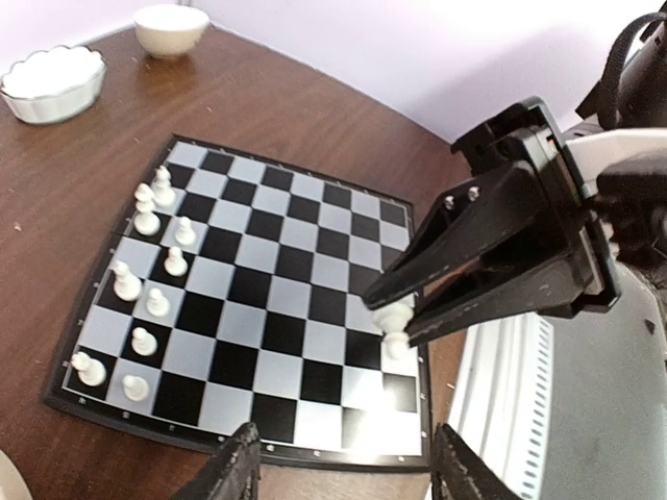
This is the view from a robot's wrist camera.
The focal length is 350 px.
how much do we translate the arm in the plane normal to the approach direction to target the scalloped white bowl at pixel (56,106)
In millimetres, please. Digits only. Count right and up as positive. -324, 129
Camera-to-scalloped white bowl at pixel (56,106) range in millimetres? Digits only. 277
